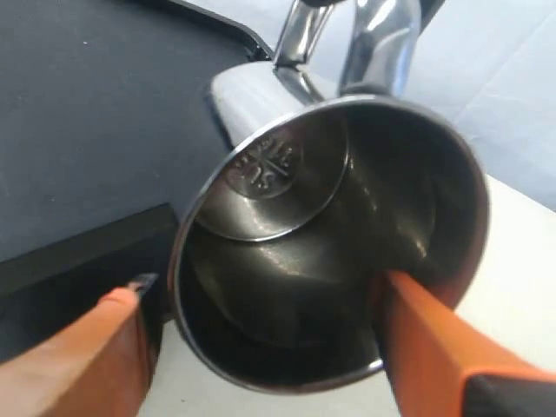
<question>you're the gripper. is the mug @ (286, 260) less than 2.3 inches from your fingertips?</question>
<answer>Yes</answer>
